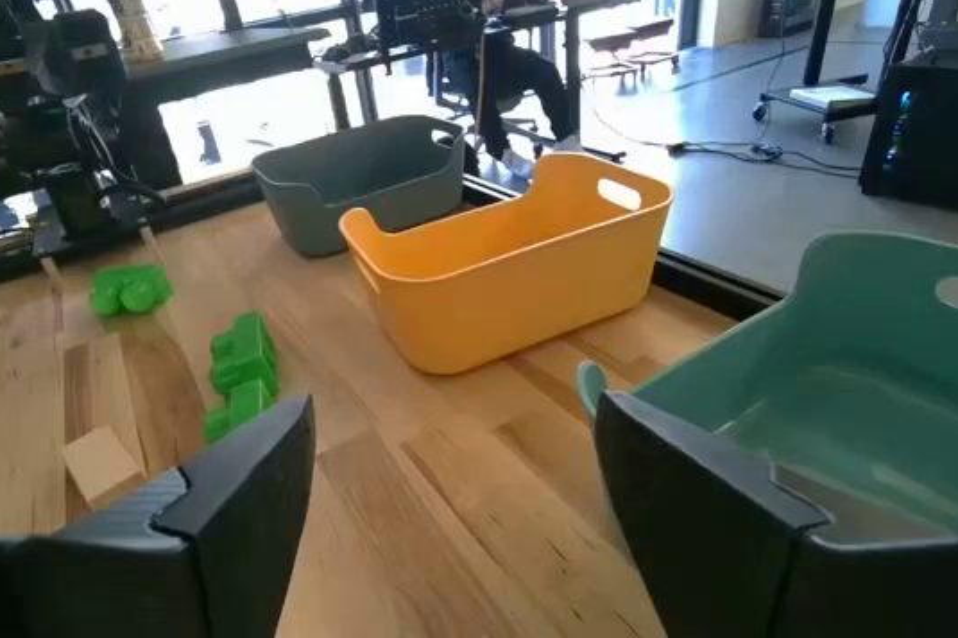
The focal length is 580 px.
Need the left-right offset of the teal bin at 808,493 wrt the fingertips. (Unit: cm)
Maybe 3.6 centimetres right.
